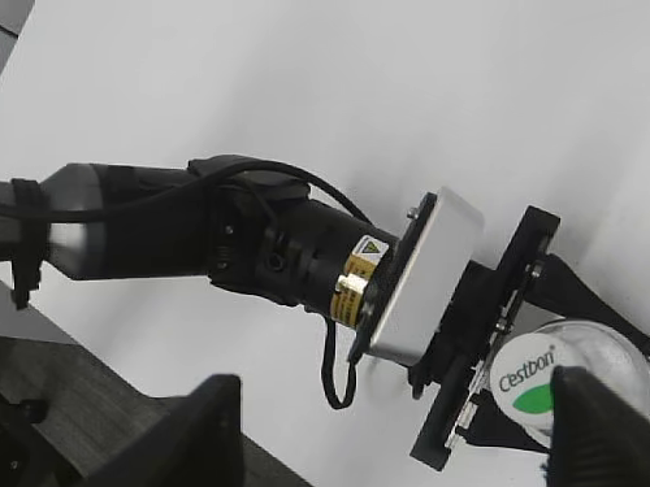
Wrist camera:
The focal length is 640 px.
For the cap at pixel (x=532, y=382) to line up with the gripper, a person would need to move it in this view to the left.
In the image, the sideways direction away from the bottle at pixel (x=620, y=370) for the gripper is left.
